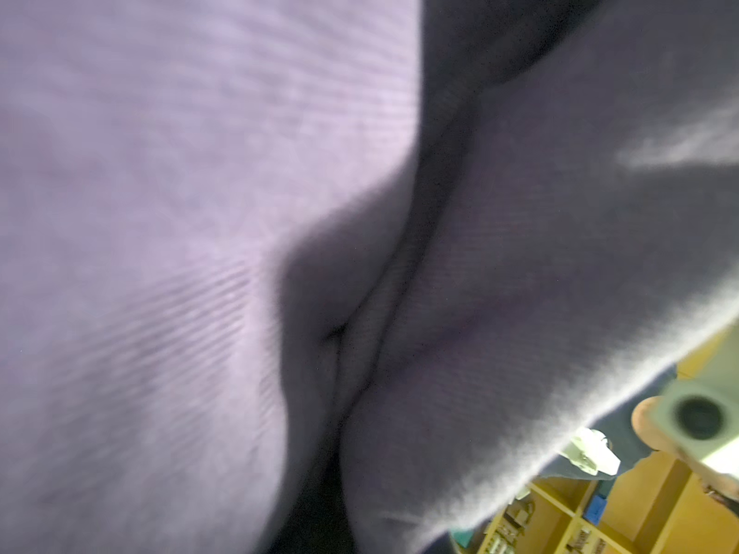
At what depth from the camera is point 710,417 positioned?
160mm

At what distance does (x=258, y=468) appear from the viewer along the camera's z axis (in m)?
0.064

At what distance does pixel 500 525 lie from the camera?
0.064m

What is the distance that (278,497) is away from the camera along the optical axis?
0.230 ft

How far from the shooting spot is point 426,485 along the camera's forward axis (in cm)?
6.1

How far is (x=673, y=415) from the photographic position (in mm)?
171

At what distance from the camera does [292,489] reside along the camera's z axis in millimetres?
73

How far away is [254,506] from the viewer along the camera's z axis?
0.215 feet
